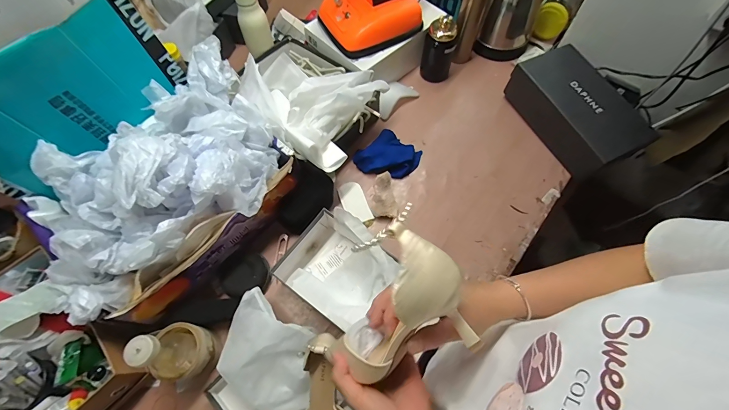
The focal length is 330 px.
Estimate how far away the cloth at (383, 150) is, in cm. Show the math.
Opposite edges: (367, 146), (409, 174)
Actual span ≈ 11.9 cm
Apparent span = √((409 − 367)² + (174 − 146)²) = 50 px
Depth = focal length × actual span / apparent span = 330 × 11.9 / 50 = 78.5 cm
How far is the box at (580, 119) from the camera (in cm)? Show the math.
Opposite edges: (530, 58), (618, 158)
Actual span ≈ 30.9 cm
Apparent span = √((618 − 530)² + (158 − 58)²) = 133 px
Depth = focal length × actual span / apparent span = 330 × 30.9 / 133 = 76.7 cm
